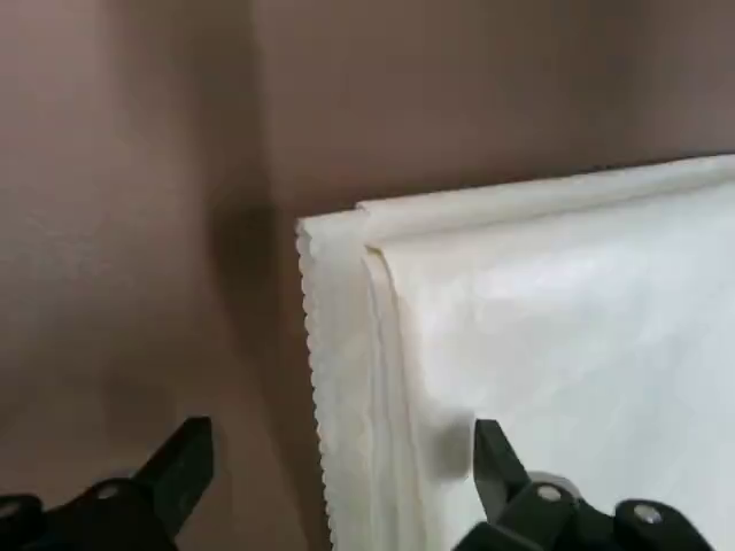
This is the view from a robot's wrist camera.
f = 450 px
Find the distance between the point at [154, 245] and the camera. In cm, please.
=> 13.2 centimetres
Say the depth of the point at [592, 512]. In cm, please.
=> 9.7 centimetres
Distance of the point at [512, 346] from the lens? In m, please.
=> 0.159 metres
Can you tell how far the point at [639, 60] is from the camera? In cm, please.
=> 17.1 centimetres
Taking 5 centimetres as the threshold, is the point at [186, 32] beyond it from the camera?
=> yes
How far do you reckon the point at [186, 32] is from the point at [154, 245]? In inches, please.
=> 2.4 inches
